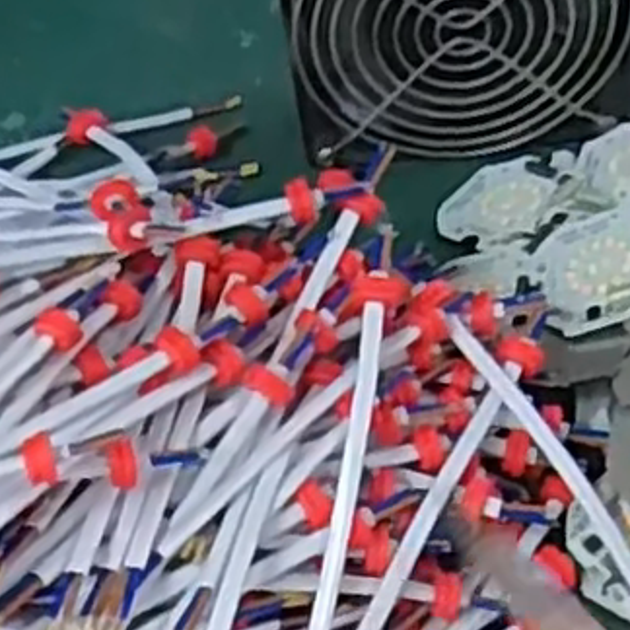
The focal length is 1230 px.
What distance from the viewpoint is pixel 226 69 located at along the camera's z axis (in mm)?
514

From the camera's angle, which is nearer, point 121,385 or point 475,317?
point 121,385

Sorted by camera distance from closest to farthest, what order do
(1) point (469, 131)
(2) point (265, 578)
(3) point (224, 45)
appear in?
(2) point (265, 578) → (1) point (469, 131) → (3) point (224, 45)

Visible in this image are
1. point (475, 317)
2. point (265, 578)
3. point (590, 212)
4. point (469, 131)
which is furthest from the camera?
point (469, 131)

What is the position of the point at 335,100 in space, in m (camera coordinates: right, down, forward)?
(0.007, -0.076, 0.442)

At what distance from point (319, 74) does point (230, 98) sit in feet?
0.249

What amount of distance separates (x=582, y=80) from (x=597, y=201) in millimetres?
51

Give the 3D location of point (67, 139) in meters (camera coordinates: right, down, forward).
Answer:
(-0.095, -0.067, 0.482)

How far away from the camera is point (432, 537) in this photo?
0.338 meters

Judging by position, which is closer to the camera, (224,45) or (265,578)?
(265,578)

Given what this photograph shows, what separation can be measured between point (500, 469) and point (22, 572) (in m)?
0.139

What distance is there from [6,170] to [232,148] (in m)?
0.086

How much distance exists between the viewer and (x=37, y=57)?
0.533 metres

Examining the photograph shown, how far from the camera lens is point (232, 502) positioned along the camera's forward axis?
0.321 meters

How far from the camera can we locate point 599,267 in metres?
0.389

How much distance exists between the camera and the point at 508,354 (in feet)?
1.182

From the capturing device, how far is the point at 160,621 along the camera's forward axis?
1.017ft

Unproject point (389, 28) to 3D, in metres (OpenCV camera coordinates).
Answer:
(0.025, -0.096, 0.419)

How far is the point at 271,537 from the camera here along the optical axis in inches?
12.66

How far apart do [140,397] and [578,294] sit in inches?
5.72

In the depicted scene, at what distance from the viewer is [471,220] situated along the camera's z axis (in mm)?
441

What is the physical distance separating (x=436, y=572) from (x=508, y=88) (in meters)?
0.185

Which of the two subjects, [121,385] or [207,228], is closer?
[121,385]
